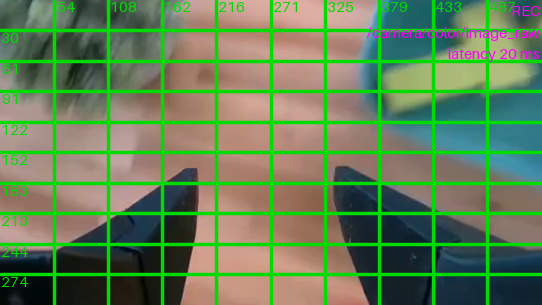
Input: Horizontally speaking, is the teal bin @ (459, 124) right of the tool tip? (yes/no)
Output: yes
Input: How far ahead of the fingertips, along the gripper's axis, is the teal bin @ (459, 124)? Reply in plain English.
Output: That'd be 13.3 centimetres.
